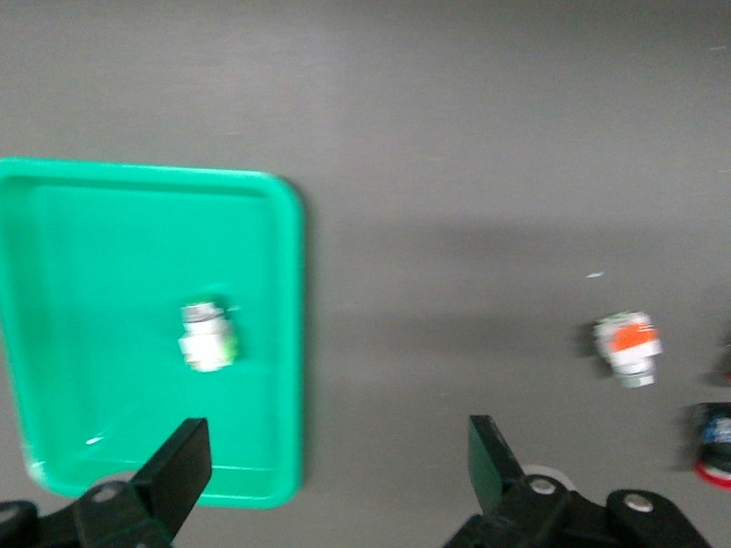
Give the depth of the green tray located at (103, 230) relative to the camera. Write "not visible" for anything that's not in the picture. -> 38.9 cm from the camera.
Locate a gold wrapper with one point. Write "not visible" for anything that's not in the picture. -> not visible
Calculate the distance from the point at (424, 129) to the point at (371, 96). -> Around 5.0 cm, point to point.
